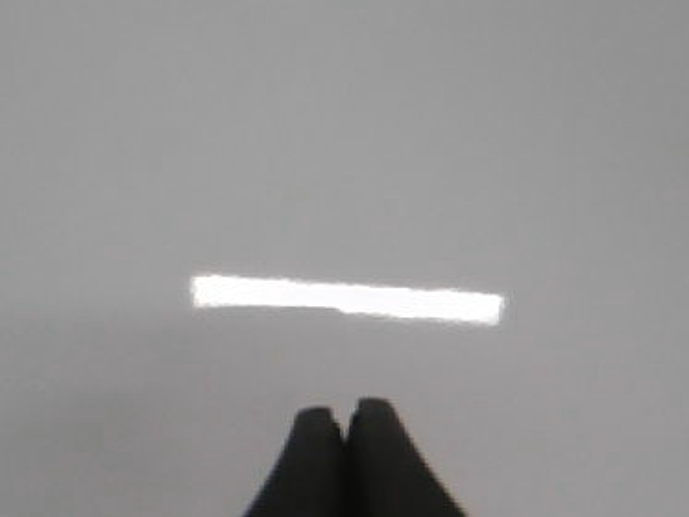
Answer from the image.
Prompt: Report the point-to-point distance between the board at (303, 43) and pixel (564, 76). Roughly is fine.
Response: 6cm

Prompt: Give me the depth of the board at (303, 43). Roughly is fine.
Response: 20cm

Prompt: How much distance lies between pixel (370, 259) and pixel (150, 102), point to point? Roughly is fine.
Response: 6cm

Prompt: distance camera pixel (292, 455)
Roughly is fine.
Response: 10cm

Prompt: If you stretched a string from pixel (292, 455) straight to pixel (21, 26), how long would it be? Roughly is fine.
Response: 14cm

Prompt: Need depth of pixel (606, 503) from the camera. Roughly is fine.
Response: 20cm

